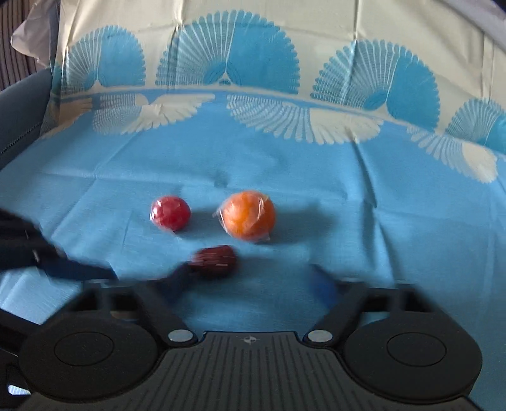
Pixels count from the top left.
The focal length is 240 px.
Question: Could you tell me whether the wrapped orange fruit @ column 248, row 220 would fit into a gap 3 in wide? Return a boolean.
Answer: True

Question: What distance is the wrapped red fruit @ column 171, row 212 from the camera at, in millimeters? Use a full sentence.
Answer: The z-distance from the camera to the wrapped red fruit @ column 171, row 212 is 178 mm.

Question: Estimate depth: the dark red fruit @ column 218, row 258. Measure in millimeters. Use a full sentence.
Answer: From where the picture was taken, the dark red fruit @ column 218, row 258 is about 156 mm away.

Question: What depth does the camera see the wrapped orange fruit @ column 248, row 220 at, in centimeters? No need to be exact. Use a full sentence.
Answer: The range from the camera to the wrapped orange fruit @ column 248, row 220 is 16 cm.

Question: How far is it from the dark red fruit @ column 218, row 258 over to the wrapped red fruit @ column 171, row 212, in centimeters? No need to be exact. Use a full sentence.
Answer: The dark red fruit @ column 218, row 258 and the wrapped red fruit @ column 171, row 212 are 6 cm apart.

